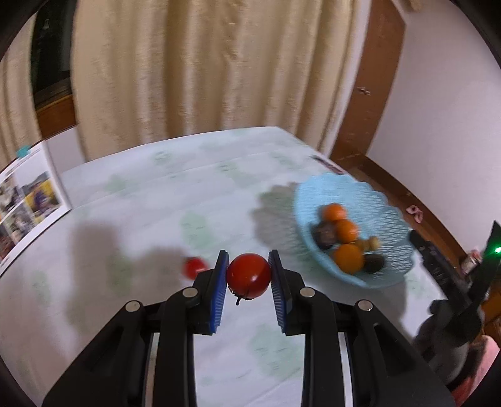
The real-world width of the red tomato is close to twenty-six millimetres.
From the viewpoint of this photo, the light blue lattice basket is two hundred seventy-eight millimetres away.
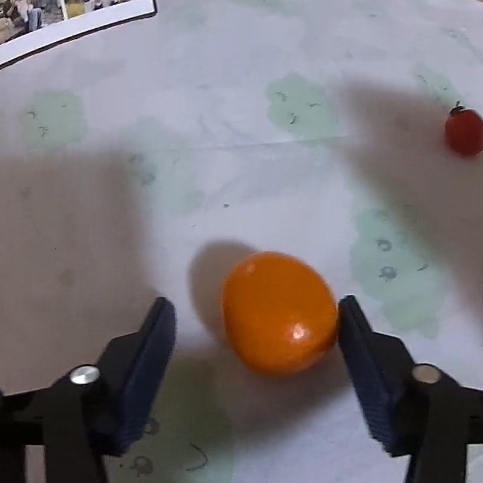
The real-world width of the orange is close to thirty-six millimetres.
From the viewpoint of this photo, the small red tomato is one hundred eighty-five millimetres away.
